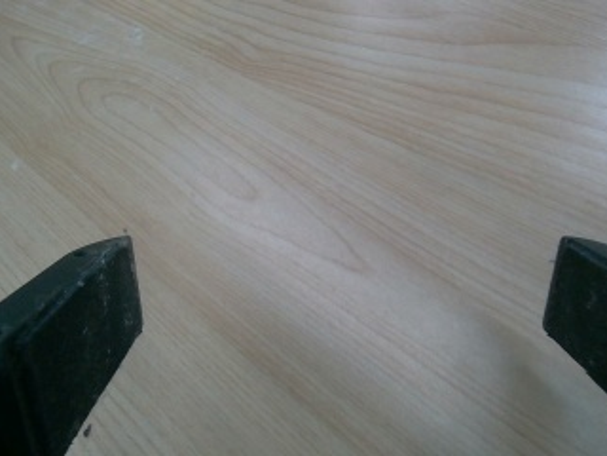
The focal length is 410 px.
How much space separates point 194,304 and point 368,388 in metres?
0.06

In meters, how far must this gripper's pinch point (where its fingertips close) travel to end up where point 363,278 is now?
0.02

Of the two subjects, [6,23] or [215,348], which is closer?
[215,348]

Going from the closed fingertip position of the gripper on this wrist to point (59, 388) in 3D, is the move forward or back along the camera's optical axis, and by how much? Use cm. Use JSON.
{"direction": "back", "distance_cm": 4.6}

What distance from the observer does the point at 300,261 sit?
0.13 metres

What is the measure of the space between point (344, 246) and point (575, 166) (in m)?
0.08

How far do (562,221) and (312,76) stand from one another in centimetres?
11.4

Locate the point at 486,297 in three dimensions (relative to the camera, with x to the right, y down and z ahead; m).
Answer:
(0.053, 0.020, 0.118)

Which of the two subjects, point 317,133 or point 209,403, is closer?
point 209,403

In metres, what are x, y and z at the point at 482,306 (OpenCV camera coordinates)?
(0.051, 0.023, 0.117)

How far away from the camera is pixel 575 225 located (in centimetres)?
12.6

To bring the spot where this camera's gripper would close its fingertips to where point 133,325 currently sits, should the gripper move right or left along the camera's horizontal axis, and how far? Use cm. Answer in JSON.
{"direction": "left", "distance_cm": 4.8}

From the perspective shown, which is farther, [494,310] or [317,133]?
[317,133]

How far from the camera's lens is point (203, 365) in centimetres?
12.1

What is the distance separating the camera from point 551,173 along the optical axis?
0.448 ft

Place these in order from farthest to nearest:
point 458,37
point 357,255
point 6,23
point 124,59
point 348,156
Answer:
point 6,23, point 124,59, point 458,37, point 348,156, point 357,255

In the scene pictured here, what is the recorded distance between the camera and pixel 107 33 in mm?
227

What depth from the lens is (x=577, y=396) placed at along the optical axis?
0.333 ft

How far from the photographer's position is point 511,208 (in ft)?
0.43

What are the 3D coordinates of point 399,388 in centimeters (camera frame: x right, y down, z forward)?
(2.6, 4.3, 10.9)

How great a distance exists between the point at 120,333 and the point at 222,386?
0.04 m

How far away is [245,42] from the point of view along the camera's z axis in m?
0.20

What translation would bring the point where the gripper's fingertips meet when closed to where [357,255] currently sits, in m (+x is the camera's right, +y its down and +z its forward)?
(0.007, 0.000, 0.019)

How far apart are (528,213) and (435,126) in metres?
0.05

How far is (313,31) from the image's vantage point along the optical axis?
19.9 cm

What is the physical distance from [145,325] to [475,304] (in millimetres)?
100

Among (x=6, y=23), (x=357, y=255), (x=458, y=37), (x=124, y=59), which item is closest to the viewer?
(x=357, y=255)
